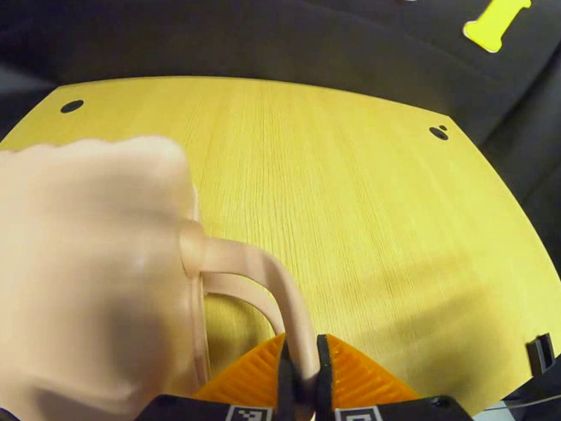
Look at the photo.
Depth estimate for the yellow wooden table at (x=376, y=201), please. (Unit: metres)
0.405 metres
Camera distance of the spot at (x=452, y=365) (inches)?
9.4 inches
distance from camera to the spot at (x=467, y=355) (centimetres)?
25.0 centimetres
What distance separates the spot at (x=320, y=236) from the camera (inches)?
13.6 inches
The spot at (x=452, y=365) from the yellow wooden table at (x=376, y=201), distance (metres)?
0.296 metres
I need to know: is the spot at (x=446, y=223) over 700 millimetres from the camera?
Nope
